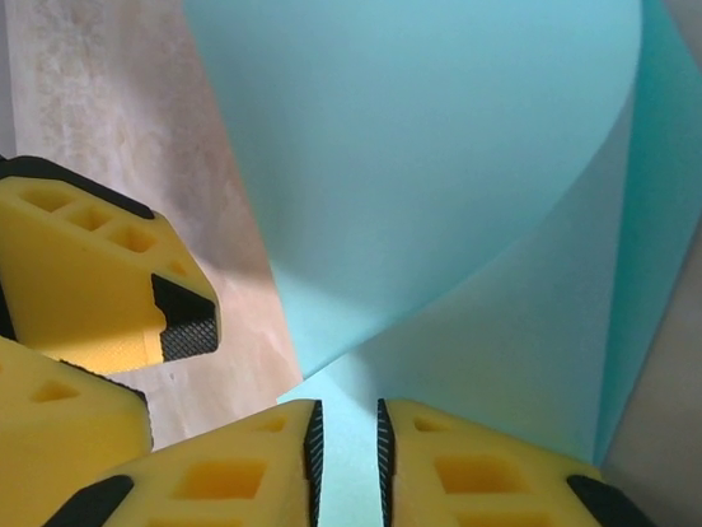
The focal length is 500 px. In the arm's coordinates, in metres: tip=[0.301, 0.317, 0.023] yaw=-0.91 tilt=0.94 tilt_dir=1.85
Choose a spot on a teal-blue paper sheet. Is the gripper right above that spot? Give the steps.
Teal-blue paper sheet: pixel (480, 136)
Spot straight below the gripper: (400, 404)
Gap right in the picture ≈ 0.019 m
Gap up in the picture ≈ 0.052 m
Picture right, in the arm's axes = (cos(yaw), sin(yaw)) = (cos(-0.91), sin(-0.91)) = (0.614, -0.790)
Picture up, in the arm's axes = (-sin(yaw), cos(yaw)) = (0.790, 0.614)
Move = gap right × picture right + gap up × picture up = 0.019 × (0.614, -0.790) + 0.052 × (0.790, 0.614) = (0.053, 0.017) m
Target = tip + move = (0.301, 0.317) + (0.053, 0.017) = (0.354, 0.334) m
Length of the move = √(0.053² + 0.017²) = 0.056 m
Lined up (within 0.02 m)? 0.056 ≥ 0.02, so no
